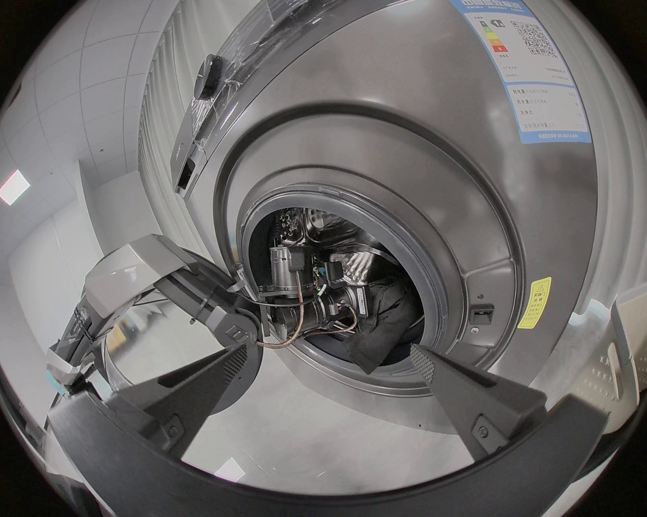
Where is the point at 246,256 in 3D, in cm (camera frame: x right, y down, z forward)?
(-13.2, -0.3, 28.1)

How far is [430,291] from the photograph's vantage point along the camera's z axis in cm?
13.8

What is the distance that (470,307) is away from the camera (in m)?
0.127

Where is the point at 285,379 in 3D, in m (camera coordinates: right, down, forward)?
(-0.159, 0.502, 0.624)

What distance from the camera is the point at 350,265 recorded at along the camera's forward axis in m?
0.549

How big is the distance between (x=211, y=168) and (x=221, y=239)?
0.467 feet

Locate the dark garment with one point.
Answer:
(386, 316)

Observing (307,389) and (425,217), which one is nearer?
(425,217)

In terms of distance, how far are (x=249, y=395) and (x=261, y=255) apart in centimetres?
68.5

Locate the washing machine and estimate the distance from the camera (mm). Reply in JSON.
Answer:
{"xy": [405, 156], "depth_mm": 105}

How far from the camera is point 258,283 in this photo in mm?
319

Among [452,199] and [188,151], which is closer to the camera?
[452,199]

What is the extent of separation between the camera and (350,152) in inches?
4.89

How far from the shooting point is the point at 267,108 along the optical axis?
0.123 meters

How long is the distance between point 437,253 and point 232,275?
1.209ft

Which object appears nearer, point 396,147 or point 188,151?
point 396,147

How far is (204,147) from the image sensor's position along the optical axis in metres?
0.190

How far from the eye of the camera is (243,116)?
13.7 centimetres

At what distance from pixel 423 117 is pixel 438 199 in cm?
5.6
